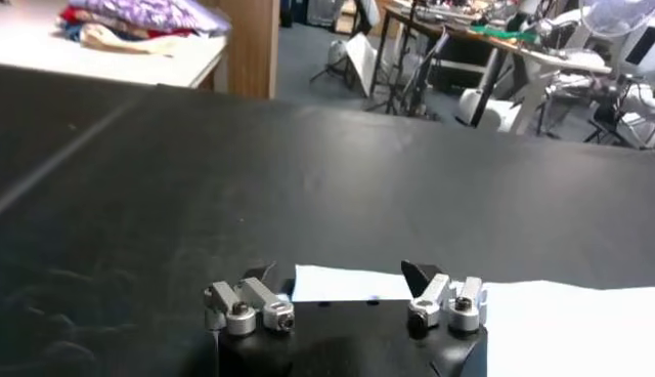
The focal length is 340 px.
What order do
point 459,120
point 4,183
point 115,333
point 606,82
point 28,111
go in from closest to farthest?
point 115,333
point 4,183
point 28,111
point 606,82
point 459,120

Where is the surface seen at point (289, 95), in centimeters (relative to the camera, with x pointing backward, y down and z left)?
(-281.0, -78.2, 32.8)

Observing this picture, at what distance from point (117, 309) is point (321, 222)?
0.166m

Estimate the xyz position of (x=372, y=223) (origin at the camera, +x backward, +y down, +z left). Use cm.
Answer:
(-31.8, 3.2, -4.1)

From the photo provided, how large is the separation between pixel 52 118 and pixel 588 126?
4.033 m

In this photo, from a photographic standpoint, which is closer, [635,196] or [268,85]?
[635,196]

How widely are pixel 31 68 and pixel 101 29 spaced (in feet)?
0.555

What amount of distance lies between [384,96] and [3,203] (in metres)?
3.120

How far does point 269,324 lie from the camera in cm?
15.4

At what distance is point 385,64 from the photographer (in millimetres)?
3172

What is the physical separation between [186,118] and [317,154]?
178 mm

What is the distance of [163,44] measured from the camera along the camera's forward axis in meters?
0.621

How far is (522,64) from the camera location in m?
2.657

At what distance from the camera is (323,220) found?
309mm

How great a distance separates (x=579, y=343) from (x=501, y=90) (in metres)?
3.066

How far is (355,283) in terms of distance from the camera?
24.9cm

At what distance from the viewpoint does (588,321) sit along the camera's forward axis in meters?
0.234

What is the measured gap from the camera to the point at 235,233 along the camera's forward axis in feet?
0.915

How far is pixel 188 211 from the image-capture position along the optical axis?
11.45 inches

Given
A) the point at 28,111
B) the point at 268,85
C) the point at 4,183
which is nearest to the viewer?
the point at 4,183

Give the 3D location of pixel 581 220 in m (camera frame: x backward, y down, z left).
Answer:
(-0.382, 0.036, -0.291)

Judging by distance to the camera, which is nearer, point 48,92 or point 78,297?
point 78,297

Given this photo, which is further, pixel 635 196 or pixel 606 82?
pixel 606 82
